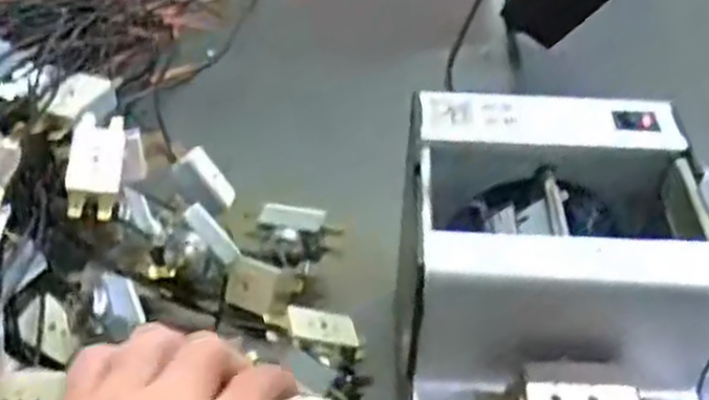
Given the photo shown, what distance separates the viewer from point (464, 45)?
67.7cm

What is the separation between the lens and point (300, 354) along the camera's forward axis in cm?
40.0

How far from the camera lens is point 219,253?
430 mm

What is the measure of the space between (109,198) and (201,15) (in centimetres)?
26.8

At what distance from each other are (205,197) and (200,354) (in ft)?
0.533

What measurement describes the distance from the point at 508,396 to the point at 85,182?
24.2 centimetres

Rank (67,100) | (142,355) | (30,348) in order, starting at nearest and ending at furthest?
(142,355) → (30,348) → (67,100)

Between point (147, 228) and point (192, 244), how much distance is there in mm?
36

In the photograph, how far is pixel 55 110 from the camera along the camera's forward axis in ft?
1.525

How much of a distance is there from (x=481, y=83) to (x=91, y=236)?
1.105 feet

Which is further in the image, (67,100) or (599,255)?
(67,100)

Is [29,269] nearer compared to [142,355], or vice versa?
[142,355]

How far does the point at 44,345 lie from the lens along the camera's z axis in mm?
420

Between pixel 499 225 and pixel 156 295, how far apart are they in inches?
7.71

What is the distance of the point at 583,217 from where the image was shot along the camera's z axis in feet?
1.324

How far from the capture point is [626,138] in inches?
14.61

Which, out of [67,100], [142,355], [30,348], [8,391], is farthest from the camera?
[67,100]

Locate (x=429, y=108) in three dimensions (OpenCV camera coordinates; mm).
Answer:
(35, -43, 379)

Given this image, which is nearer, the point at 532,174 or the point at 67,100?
the point at 532,174

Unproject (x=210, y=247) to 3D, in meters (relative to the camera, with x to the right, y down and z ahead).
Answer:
(-0.077, 0.025, 0.431)

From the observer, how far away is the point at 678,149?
0.366 m

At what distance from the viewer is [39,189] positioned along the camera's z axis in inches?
17.98

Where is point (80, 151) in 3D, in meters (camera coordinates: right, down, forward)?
(-0.147, -0.026, 0.436)
